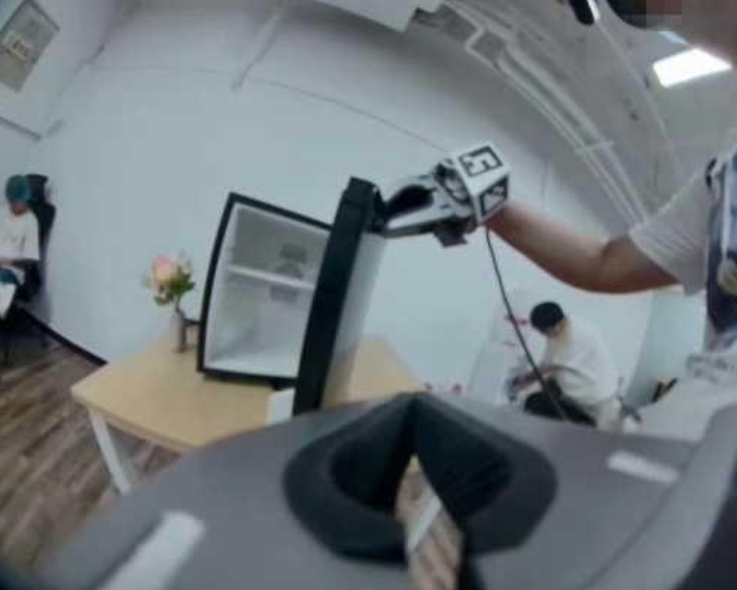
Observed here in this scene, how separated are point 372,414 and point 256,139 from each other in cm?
157.0

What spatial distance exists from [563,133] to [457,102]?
92.5 cm

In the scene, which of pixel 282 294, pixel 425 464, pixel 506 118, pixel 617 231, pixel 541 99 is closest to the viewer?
pixel 425 464

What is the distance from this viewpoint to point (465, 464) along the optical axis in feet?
0.223

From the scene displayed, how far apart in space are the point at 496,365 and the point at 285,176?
1.881 meters

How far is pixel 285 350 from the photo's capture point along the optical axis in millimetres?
742

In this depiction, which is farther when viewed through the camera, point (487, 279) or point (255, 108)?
point (487, 279)

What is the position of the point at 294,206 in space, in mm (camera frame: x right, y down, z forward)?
(-437, -499, 1229)

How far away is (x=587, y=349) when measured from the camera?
0.925 m

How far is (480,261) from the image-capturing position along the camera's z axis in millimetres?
1496

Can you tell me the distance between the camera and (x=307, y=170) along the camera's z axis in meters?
1.210

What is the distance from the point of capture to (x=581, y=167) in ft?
5.281

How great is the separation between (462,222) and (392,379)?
73.9 centimetres

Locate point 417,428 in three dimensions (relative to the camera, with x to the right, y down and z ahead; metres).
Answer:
(0.022, 0.067, 0.101)

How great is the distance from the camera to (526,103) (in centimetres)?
137.9

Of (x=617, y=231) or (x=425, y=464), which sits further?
(x=617, y=231)

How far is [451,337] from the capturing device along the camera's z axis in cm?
152.3

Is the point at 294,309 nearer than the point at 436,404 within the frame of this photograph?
No

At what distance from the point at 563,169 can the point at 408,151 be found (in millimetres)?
1786

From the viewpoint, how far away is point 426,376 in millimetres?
1517

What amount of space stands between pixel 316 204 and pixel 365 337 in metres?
0.824

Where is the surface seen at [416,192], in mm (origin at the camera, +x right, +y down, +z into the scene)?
(65, -148, 298)

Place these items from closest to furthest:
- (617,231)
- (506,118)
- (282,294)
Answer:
(282,294)
(506,118)
(617,231)
